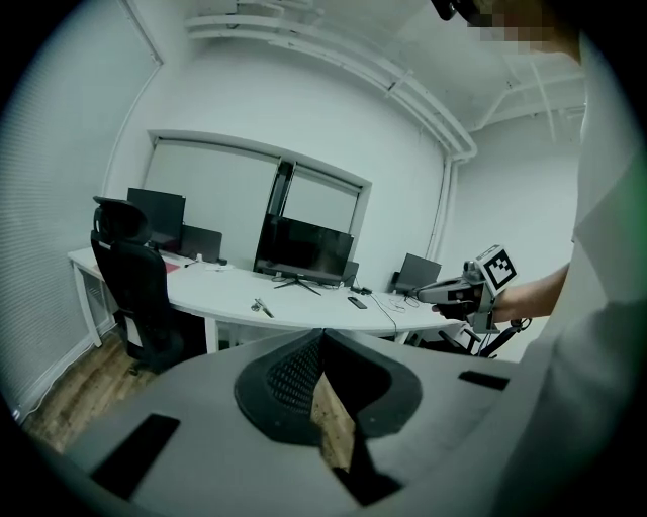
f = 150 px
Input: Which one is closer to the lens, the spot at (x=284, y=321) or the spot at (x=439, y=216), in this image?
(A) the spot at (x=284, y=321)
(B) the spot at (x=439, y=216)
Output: A
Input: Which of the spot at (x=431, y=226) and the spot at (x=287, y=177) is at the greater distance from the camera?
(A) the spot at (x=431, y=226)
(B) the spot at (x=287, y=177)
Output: A
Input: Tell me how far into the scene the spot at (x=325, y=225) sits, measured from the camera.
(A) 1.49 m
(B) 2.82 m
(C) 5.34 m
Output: A
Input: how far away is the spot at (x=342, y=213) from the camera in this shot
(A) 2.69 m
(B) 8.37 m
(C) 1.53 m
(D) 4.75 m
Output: C
